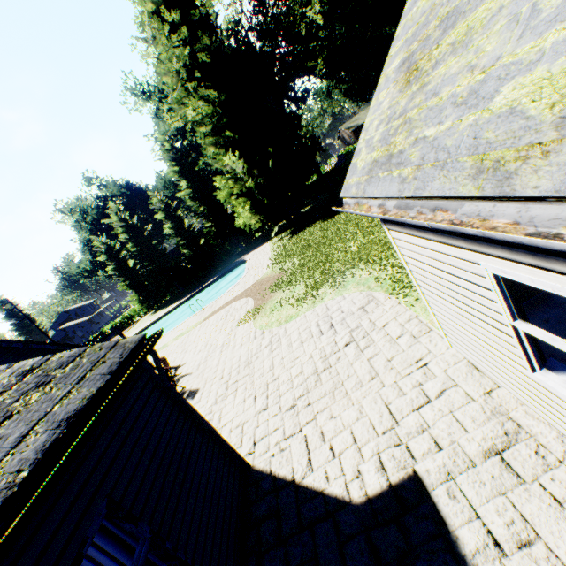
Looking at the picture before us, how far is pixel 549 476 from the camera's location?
3.18 m

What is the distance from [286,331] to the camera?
33.2 feet

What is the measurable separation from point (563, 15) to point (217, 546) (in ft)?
21.3

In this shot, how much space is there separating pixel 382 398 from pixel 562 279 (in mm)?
4027

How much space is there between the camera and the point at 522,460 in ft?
11.3

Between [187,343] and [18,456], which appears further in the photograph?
[187,343]

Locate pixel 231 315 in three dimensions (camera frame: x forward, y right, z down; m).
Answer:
(15.84, -2.90, 1.81)

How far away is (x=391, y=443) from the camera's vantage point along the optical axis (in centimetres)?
454

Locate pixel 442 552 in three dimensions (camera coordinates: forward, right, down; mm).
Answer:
(3182, 1795, 3028)

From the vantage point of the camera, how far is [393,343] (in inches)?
251

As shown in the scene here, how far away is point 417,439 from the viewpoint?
4344 millimetres

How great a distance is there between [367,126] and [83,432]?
562cm

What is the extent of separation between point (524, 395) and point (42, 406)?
6017 mm

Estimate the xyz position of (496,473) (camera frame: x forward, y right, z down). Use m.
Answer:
(3.47, 2.62, 2.34)

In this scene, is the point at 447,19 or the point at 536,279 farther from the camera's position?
the point at 447,19

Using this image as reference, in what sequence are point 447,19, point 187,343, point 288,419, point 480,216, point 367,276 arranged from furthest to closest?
point 187,343
point 367,276
point 288,419
point 447,19
point 480,216

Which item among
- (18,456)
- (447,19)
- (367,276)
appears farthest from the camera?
(367,276)

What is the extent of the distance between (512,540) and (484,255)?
300 cm

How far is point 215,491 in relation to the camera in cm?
477

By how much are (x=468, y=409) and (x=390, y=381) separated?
4.78 ft

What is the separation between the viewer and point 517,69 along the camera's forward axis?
1816 mm

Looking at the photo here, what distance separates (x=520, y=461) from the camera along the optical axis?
11.3 feet

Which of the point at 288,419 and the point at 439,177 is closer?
the point at 439,177
